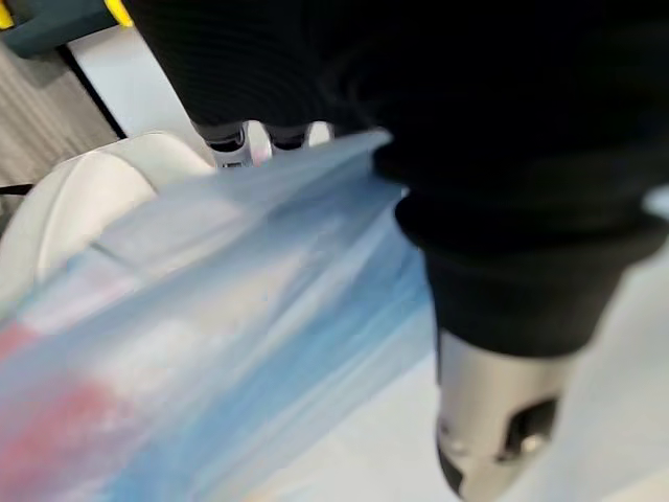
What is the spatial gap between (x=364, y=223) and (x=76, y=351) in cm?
16.5

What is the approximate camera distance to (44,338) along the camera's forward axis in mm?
177

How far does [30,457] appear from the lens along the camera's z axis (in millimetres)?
179

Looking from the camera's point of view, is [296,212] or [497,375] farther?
[296,212]

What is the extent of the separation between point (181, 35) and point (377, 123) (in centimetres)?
4.9

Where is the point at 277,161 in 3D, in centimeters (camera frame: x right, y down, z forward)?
(-3.0, -5.1, 15.4)

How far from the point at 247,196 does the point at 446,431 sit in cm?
13.0

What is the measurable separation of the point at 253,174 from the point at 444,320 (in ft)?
0.433

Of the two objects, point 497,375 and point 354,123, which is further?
point 354,123

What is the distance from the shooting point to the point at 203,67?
0.079 metres

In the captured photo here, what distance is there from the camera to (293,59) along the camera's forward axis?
0.062m

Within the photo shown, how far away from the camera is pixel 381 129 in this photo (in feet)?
0.223

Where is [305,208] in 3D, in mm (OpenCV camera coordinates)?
(-18, -30, 160)

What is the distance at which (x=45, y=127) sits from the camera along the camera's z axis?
86.4 centimetres

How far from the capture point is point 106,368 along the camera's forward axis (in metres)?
0.171

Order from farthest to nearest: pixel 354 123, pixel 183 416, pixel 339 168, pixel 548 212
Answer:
pixel 183 416 > pixel 339 168 > pixel 354 123 > pixel 548 212

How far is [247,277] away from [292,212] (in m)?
0.040

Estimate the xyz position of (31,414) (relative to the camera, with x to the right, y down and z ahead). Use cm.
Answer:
(-15.7, 7.4, 16.5)

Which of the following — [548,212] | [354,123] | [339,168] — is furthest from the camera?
[339,168]

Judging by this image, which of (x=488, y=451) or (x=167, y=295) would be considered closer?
(x=488, y=451)

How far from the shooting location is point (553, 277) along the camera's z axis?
53 millimetres

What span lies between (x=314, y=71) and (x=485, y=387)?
73mm

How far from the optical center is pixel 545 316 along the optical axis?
0.182ft
